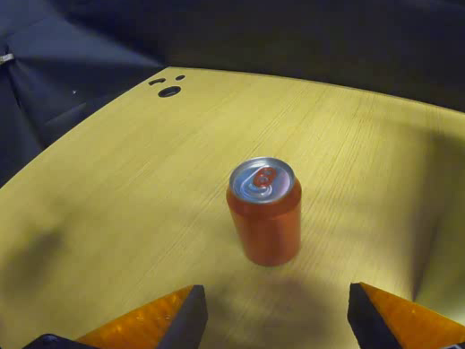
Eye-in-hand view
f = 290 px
gripper opening for the orange pop can at <263, 212>:
5.5 cm
farthest of the orange pop can at <263, 212> and the wooden desktop at <120, 198>:
The wooden desktop
